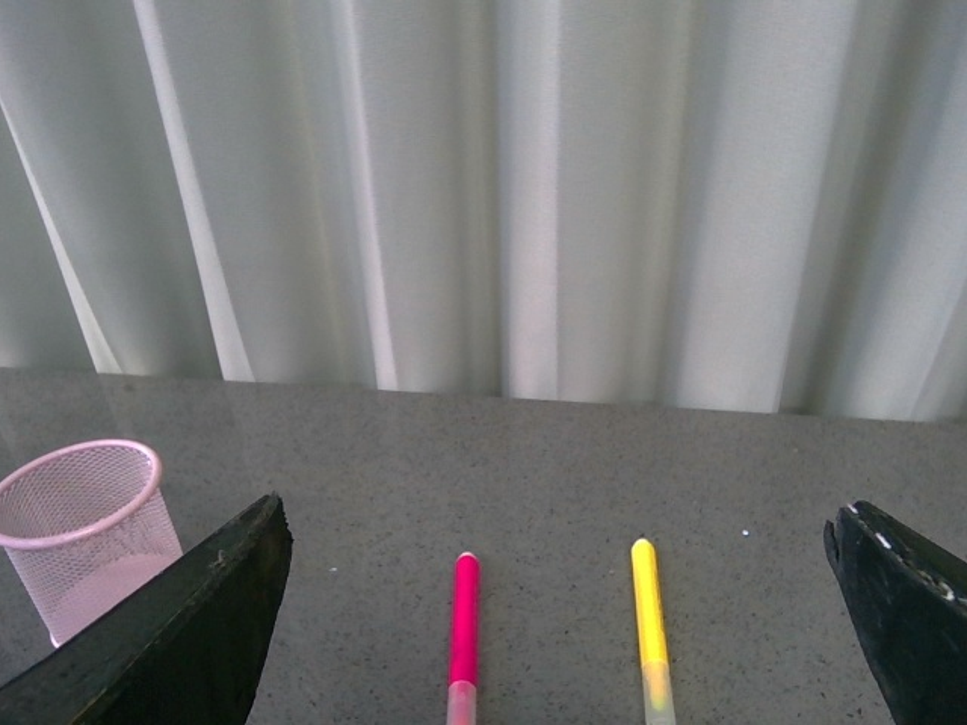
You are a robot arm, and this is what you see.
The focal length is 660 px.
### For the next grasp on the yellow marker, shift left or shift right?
Should be right.

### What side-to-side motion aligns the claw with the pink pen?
1.1 in to the left or so.

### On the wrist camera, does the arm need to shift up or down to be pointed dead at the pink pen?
It has to go down to point at the pink pen.

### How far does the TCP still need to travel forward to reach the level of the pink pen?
5.9 in more.

